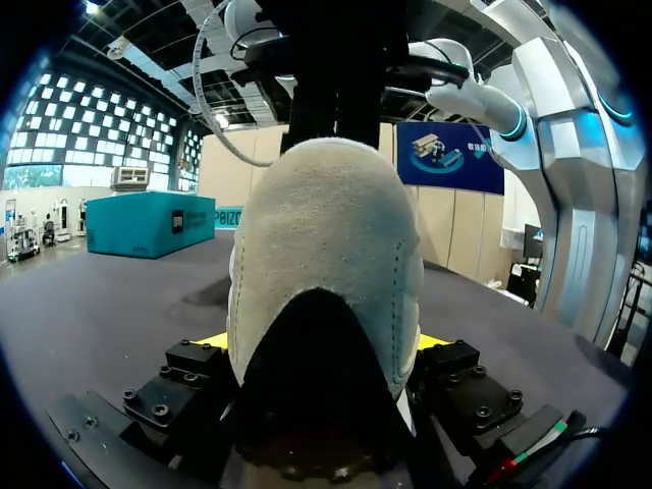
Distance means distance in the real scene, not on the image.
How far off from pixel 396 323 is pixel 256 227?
0.051 meters

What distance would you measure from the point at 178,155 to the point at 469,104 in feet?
23.552

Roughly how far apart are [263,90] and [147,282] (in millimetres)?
6069

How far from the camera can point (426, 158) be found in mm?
1669

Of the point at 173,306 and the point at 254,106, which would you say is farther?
the point at 254,106

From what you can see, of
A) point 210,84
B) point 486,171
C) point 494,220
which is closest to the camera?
point 486,171

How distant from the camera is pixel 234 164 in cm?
231.1

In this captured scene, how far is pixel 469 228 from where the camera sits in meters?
2.110

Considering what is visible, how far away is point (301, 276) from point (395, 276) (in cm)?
2.7

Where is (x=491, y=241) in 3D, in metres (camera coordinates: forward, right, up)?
(2.120, 2.115, 0.097)

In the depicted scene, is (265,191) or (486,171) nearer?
(265,191)

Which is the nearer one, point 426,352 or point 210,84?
point 426,352

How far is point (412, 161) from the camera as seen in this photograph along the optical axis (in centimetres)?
174.9

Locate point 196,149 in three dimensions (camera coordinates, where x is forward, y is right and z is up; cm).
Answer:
(544.5, -407.8, 320.0)

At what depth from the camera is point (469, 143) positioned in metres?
1.417

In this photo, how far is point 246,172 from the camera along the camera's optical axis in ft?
7.647

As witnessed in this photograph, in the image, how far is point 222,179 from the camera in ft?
7.692

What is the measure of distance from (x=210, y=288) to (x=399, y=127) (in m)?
2.120

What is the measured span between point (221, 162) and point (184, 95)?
424.5 centimetres

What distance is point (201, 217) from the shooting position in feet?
1.877

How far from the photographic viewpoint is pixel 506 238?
6.846 feet

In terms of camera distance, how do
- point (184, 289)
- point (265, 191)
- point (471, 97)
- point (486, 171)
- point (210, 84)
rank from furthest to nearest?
point (210, 84), point (486, 171), point (471, 97), point (184, 289), point (265, 191)

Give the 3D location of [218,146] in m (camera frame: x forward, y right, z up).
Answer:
(2.256, -1.329, 1.303)
